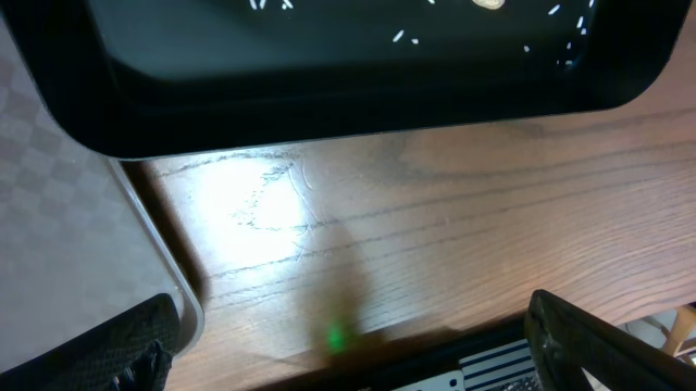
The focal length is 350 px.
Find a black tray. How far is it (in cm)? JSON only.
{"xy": [172, 76], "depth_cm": 17.0}
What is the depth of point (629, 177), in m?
0.259
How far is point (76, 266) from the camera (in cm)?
21.0
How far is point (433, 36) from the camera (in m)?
0.182
